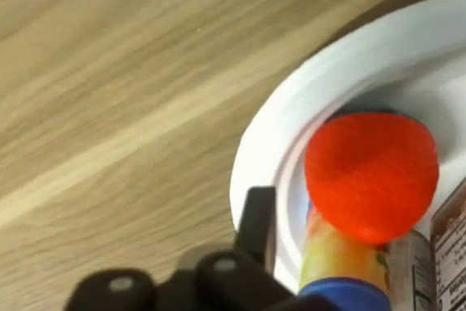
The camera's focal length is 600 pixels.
Input: Which side of the photo is the round orange plushie on, left or right?
Output: Right.
Input: Reading the photo right to left like a line of Arabic text, do you come to the round orange plushie after or before the photo's centre?
Output: Before.
